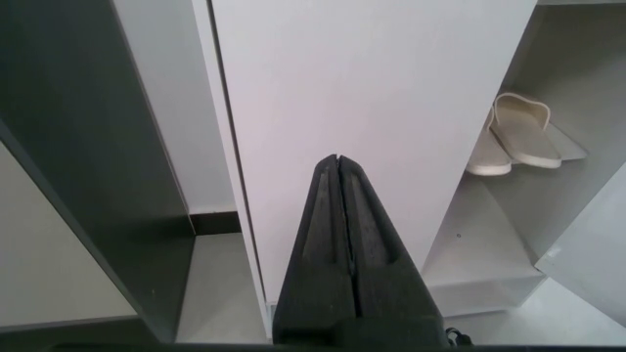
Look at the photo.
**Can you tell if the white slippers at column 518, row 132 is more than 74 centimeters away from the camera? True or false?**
False

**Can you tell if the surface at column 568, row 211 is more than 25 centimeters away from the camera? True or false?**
True

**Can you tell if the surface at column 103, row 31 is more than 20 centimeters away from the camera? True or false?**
True

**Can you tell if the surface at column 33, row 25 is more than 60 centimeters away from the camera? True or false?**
False

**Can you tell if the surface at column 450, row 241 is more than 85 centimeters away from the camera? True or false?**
False

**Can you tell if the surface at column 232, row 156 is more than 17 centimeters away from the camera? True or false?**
True

